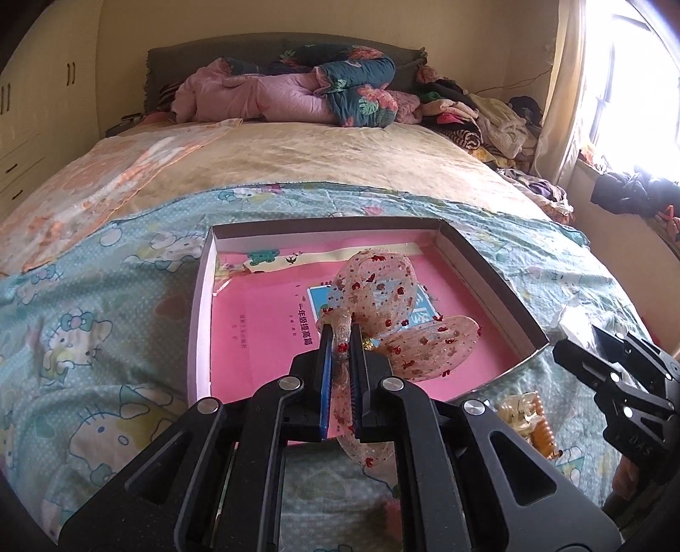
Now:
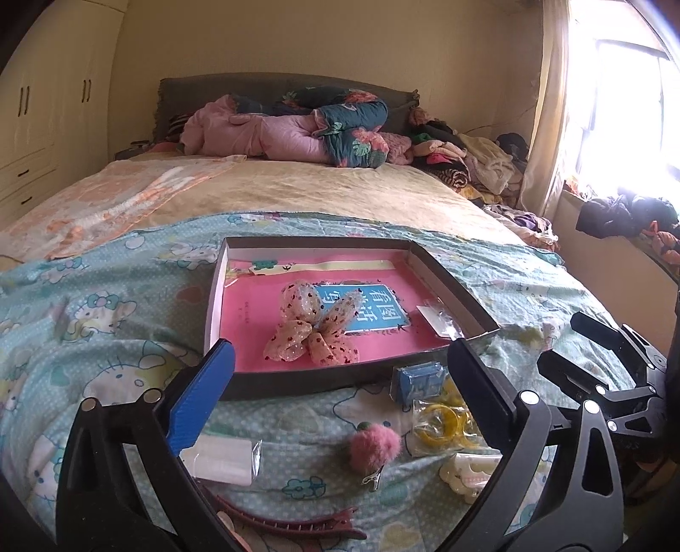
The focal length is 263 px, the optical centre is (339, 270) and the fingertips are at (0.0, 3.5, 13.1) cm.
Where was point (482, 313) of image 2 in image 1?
[523, 312]
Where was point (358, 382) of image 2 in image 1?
[389, 433]
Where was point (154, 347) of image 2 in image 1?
[132, 395]
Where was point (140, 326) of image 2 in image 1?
[115, 360]
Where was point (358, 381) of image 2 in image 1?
[391, 430]
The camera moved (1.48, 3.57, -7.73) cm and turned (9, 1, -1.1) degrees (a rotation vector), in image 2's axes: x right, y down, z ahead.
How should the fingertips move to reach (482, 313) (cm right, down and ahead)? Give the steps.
In image 1: (523, 312)
Lens distortion: too large to triangulate
Depth by eye ≈ 28.5 cm
Right of the camera ≈ 17.5 cm
Down from the camera ≈ 5.3 cm
Offset = (right, down, depth) - fingertips = (17.5, 5.3, 28.5) - (0.0, 3.5, 13.1) = (17.5, 1.8, 15.4) cm
Would the fingertips close on that exact spot? no
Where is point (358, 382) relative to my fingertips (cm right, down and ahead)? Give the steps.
In image 1: (389, 433)
Lens distortion: too large to triangulate
Depth by eye ≈ 20.8 cm
Right of the camera ≈ 1.6 cm
Down from the camera ≈ 9.6 cm
Offset = (right, down, depth) - fingertips = (1.6, 9.6, 20.8) - (0.0, 3.5, 13.1) = (1.6, 6.1, 7.7) cm
Would the fingertips close on that exact spot? no
